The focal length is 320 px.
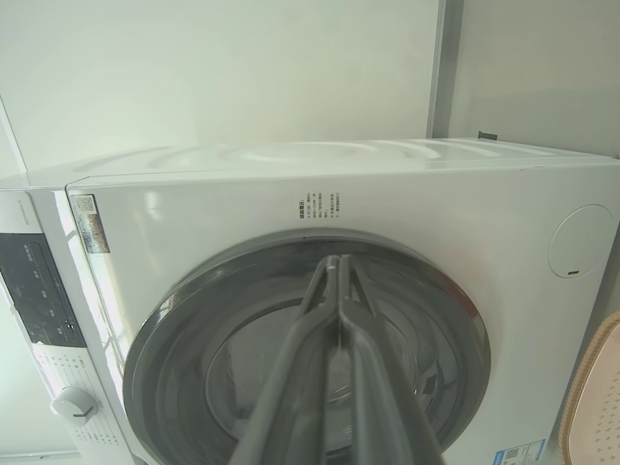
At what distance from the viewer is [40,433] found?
3.901 ft

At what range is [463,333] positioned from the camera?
1.377 ft

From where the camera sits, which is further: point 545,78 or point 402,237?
point 545,78

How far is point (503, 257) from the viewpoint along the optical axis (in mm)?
425

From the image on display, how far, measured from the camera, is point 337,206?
397mm

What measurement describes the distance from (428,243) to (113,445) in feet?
2.02

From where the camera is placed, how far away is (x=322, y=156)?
1.641 feet

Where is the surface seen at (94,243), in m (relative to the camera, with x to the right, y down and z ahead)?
(-0.252, 0.014, 0.406)

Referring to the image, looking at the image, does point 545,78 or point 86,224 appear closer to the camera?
point 86,224

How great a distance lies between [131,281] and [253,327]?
0.526 ft

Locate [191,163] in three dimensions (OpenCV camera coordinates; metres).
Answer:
(-0.168, -0.097, 0.490)

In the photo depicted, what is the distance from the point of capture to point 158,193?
1.275 feet

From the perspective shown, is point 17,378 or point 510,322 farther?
point 17,378

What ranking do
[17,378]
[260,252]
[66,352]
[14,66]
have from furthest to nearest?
[17,378] > [14,66] > [66,352] > [260,252]

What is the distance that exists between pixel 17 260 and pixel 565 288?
0.79 metres

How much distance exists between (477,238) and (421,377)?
0.22 m

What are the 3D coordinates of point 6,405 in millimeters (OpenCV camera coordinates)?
(-1044, 593, 1131)

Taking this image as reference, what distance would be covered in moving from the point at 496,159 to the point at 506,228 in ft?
0.34

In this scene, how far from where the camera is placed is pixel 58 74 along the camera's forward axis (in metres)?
0.91

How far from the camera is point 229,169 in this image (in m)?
0.43

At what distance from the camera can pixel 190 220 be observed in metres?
0.40

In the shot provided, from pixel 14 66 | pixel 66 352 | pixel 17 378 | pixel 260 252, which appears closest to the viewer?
pixel 260 252

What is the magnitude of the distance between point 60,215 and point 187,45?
67.2 centimetres
